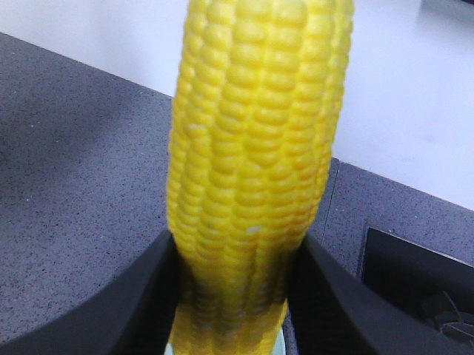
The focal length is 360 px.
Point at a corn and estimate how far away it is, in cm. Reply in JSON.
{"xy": [257, 103], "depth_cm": 8.0}
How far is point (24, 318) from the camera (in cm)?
34.9
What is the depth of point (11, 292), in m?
0.360
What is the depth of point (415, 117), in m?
0.443
